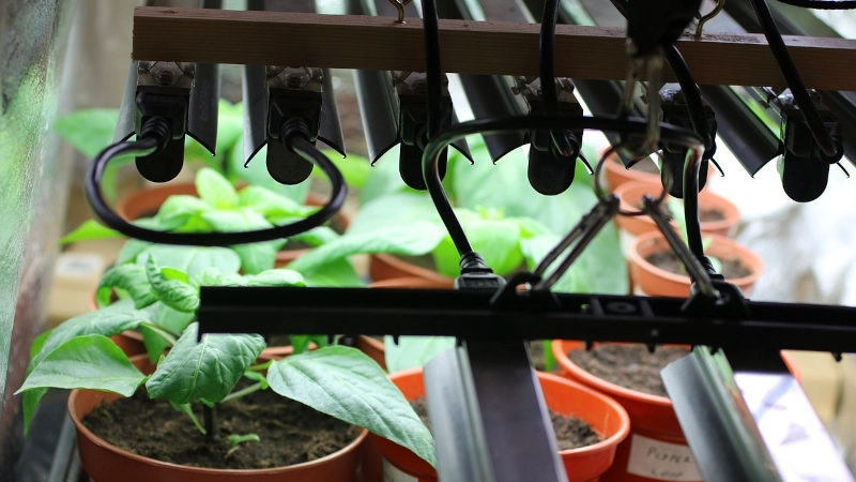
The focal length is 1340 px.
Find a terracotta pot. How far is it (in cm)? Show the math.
Pixel: (678, 282)
Edge pixels: (630, 268), (763, 264)
Apparent size = √((763 − 630)² + (268 − 264)²) = 133 px
Physical size ≈ 12.3 cm
Depth = focal length × physical size / apparent size = 1340 × 12.3 / 133 = 123.9 cm
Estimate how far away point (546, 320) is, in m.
0.668
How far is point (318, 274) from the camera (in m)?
1.101
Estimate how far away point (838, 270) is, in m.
1.307
